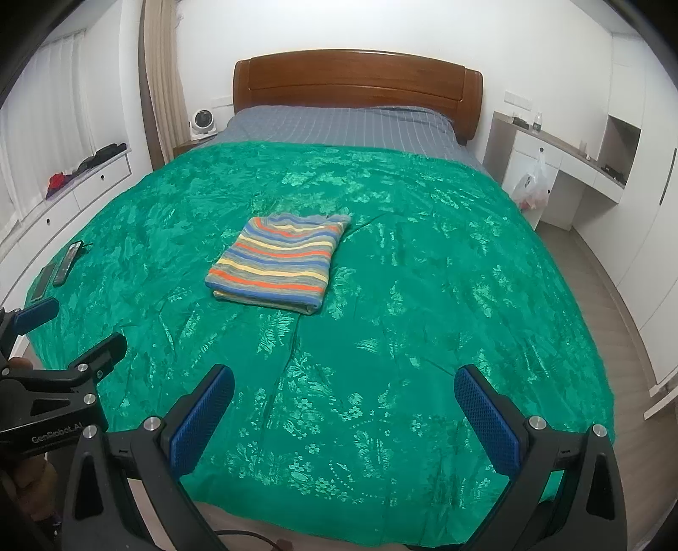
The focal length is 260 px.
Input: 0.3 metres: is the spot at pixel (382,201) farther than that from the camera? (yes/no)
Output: Yes
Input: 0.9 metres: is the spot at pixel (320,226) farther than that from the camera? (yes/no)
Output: No
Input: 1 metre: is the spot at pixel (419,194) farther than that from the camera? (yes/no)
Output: No
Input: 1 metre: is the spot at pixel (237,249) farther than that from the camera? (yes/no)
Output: No
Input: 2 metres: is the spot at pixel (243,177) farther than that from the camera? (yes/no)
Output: No
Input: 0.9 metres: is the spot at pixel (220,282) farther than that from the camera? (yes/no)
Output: No
